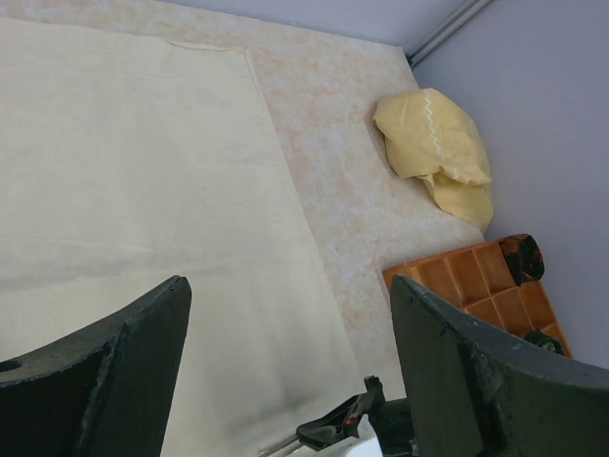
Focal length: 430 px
Prompt: Measure the straight-line distance from the spot at pixel [387, 150] to the spot at pixel [208, 265]. (in centimeters) A rough figure will do. Reply in plain English.
Response: 40 centimetres or so.

Prompt: Would the spot at pixel [208, 265] be farther from the viewpoint than the spot at pixel [391, 221]? Yes or no?
Response: No

Prompt: Straight-line distance, the spot at pixel [14, 327] to the spot at pixel [391, 221]? (in centimeters) A rough figure will do. Reply in plain English.
Response: Close to 53 centimetres.

Prompt: Distance of the spot at pixel [468, 280] from the lens? (in centimeters) A rough figure will do. Reply in plain English.
Response: Maybe 72 centimetres.

Prompt: Tell me if the spot at pixel [339, 254] is beyond 140 centimetres from the camera. Yes or no?
Response: No

